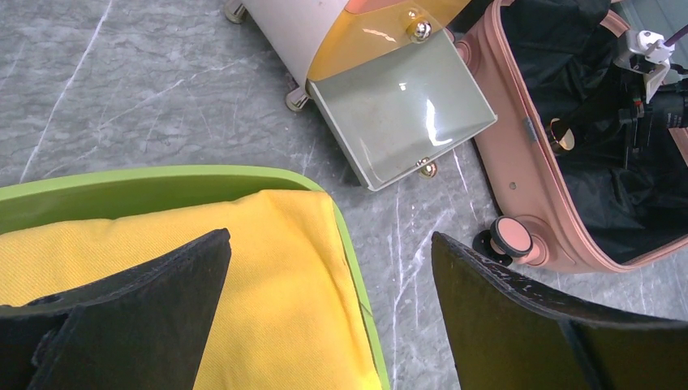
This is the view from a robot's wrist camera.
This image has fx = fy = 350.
### Camera-to-yellow cloth at x=268, y=268 range?
26.2 centimetres

### the surface at x=204, y=54 vs the green tray at x=162, y=179, which is further away
the surface at x=204, y=54

### Where along the depth axis is the surface at x=215, y=360, counting from the camera?
23.1 centimetres

